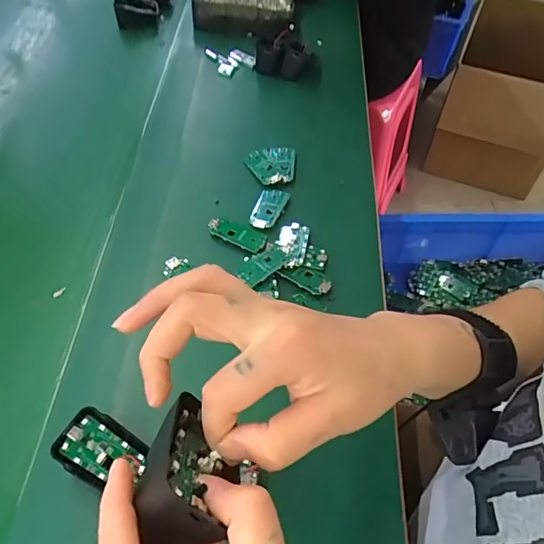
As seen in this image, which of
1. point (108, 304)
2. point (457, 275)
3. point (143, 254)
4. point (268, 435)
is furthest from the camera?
point (457, 275)

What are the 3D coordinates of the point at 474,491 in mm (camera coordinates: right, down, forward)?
(122, 132, 286)

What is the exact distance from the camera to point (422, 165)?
1.61 meters

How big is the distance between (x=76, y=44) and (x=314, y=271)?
0.59 meters

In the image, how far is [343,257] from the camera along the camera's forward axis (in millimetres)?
513

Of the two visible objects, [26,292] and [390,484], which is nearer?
[390,484]

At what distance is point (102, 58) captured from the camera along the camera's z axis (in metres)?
0.80

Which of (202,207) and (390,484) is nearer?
(390,484)

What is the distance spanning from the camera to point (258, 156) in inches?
23.18

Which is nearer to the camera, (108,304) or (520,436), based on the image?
(520,436)

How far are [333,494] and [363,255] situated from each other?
24.3 centimetres

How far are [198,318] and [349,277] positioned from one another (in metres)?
0.30

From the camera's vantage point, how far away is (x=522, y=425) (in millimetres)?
254

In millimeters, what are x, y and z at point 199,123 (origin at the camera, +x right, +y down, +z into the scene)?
(-98, -202, 644)

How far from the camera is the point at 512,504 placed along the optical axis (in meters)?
0.24

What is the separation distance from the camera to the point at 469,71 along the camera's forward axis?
1.37 m

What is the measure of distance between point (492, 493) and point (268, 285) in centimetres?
27.8

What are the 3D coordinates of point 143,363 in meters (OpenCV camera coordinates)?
(-0.059, 0.042, 0.218)

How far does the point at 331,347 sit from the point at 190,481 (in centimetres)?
8.6

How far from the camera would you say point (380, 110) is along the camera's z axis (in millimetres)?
1145

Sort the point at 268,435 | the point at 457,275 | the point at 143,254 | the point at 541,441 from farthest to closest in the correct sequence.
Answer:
the point at 457,275
the point at 143,254
the point at 541,441
the point at 268,435

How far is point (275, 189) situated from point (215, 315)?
1.181ft

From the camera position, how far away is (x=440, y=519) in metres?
0.34
